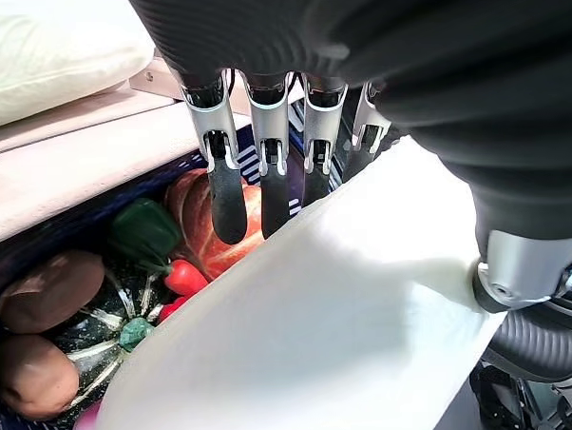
For the log: distance between the spot at column 285, row 290 and the spot at column 483, row 299 in inches? No need to be exact. 3 inches
From the spot at column 200, row 298, how far is the spot at column 266, row 132 in inches? No need to be exact. 3 inches
Which one's nearer, the spot at column 513, row 307 or the spot at column 266, row 132? The spot at column 513, row 307
